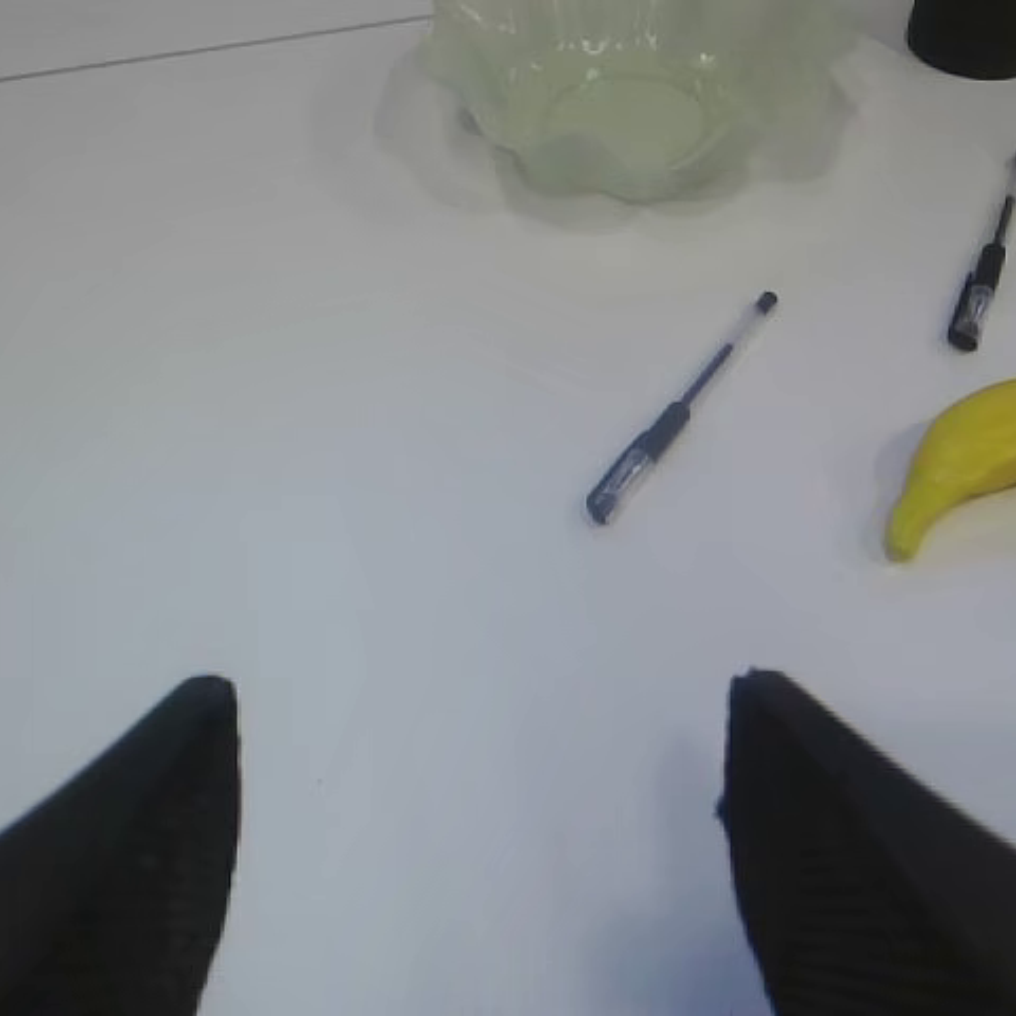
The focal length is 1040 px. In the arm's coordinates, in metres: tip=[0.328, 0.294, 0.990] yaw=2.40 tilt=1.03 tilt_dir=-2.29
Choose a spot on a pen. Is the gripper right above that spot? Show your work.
Pen: at (646, 449)
Going straight down, the gripper lands: below the image
Offset right in the image ≈ 0.063 m
Offset up in the image ≈ 0.219 m
Image right, in the arm's axes = (cos(yaw), sin(yaw)) = (cos(2.40), sin(2.40)) = (-0.737, 0.675)
Image up, in the arm's axes = (-sin(yaw), cos(yaw)) = (-0.675, -0.737)
Move = offset right × image right + offset up × image up = 0.063 × (-0.737, 0.675) + 0.219 × (-0.675, -0.737) = (-0.194, -0.119) m
Target = tip + move = (0.328, 0.294) + (-0.194, -0.119) = (0.134, 0.175) m
Distance to move = √((-0.194)² + (-0.119)²) = 0.228 m
Lined up (within 0.02 m)? 0.228 ≥ 0.02, so no
